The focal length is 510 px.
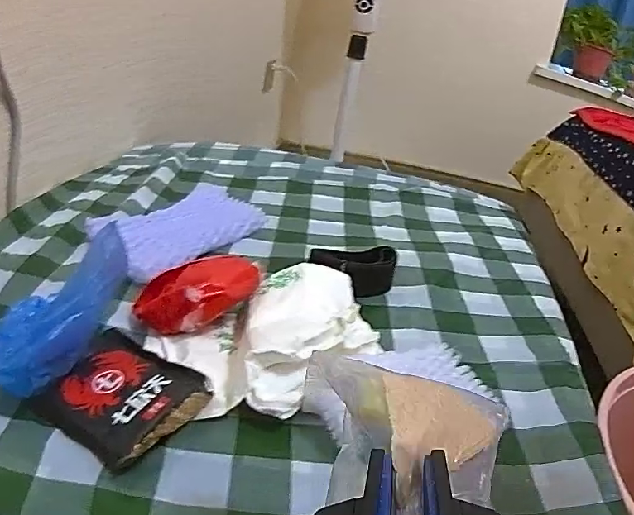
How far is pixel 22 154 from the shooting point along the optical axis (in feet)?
1.33

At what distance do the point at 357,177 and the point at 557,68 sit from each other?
138.5 centimetres

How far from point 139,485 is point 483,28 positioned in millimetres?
1562

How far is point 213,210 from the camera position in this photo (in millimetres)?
434

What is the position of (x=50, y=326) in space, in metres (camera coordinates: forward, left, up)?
(0.225, 0.132, -0.028)

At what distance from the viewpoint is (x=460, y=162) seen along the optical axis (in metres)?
1.61

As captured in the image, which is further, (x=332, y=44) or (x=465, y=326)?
(x=332, y=44)

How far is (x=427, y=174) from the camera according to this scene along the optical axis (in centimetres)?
163.7

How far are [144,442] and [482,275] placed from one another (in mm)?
301

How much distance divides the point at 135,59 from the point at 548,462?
614mm

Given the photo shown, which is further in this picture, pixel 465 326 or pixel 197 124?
pixel 197 124

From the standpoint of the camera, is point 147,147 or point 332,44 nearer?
point 147,147

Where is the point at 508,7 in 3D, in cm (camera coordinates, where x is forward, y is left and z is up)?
(136.0, -54.3, 79.7)

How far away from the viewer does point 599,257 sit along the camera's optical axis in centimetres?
72.6

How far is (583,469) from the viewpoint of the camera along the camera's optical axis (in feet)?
0.72

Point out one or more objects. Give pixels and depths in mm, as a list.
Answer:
- lilac foam sheet [178, 229]: 399 mm
- blue plastic bag [54, 328]: 224 mm
- red wrapper [199, 293]: 272 mm

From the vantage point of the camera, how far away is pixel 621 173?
734 mm

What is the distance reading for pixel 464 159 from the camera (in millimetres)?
1604
